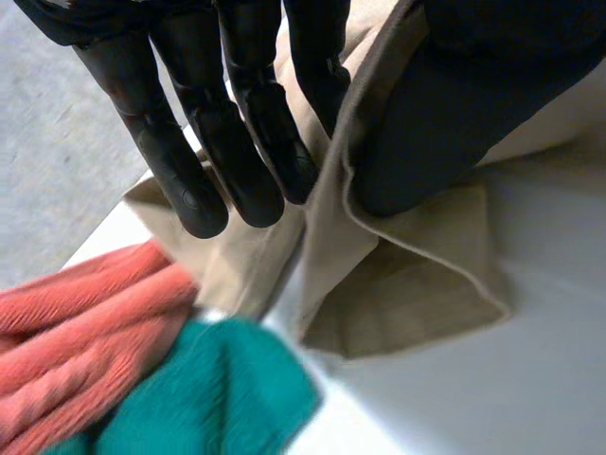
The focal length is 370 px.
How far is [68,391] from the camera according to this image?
159 mm

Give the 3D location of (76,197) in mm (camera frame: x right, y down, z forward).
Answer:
(-369, -54, 598)

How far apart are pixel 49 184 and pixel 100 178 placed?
7.2 cm

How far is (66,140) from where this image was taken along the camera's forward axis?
573mm

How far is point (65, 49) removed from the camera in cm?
54.6

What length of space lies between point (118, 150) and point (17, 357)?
523mm

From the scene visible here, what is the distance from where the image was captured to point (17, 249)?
573mm

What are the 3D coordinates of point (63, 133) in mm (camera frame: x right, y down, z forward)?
(-370, -151, 569)

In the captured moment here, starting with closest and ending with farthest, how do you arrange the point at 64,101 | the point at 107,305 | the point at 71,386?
the point at 71,386 → the point at 107,305 → the point at 64,101

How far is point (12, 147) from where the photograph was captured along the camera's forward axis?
541mm

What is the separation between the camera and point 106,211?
2.050 feet

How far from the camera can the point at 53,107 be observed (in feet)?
1.82

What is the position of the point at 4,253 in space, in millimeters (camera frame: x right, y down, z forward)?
(-461, 35, 566)

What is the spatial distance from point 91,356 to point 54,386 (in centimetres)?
1.7

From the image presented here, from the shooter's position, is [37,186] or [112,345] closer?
[112,345]

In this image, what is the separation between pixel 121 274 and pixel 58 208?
46.9 cm

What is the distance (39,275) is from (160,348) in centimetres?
54.0

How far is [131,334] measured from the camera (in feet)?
0.60

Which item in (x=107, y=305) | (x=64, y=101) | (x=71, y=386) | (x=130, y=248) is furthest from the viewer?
(x=64, y=101)

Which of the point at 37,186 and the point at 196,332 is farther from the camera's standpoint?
the point at 37,186

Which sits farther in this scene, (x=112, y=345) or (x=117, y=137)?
(x=117, y=137)

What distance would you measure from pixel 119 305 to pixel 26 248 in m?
0.52

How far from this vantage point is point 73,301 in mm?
200
